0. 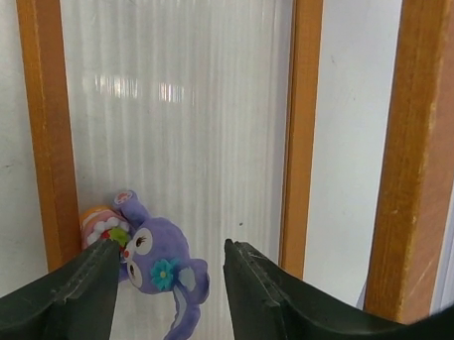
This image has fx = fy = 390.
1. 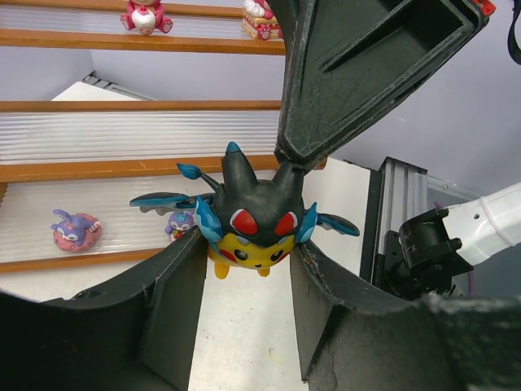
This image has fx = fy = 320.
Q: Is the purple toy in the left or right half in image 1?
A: left
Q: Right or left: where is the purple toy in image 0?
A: left
